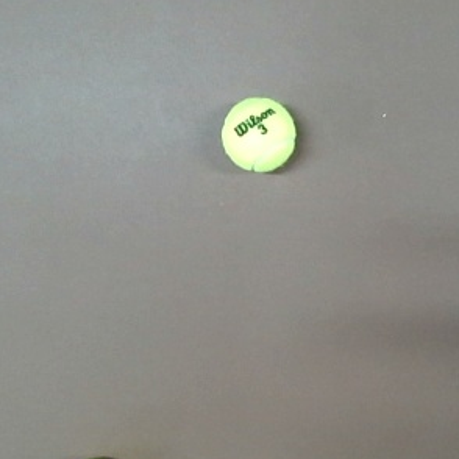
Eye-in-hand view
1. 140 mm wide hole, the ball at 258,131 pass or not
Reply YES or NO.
YES
